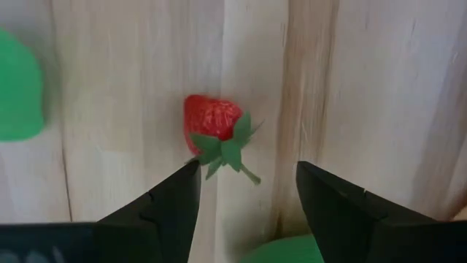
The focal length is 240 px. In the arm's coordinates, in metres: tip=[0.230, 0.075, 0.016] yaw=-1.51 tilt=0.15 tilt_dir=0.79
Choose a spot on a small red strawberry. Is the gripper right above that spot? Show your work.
Small red strawberry: at (214, 125)
Going straight down, the gripper lands at: (256, 151)
Gap right in the image: about -0.020 m
Gap up in the image: about 0.018 m
Image right, in the arm's axes = (cos(yaw), sin(yaw)) = (cos(-1.51), sin(-1.51)) = (0.061, -0.998)
Image up, in the arm's axes = (-sin(yaw), cos(yaw)) = (0.998, 0.061)
Move = gap right * image right + gap up * image up = -0.020 * (0.061, -0.998) + 0.018 * (0.998, 0.061) = (0.017, 0.021) m
New position = tip + move = (0.230, 0.075) + (0.017, 0.021) = (0.247, 0.096) m
Distance to move = sqrt(0.017^2 + 0.021^2) = 0.027 m
Lined up (within 0.02 m)? 0.027 >= 0.02, so no
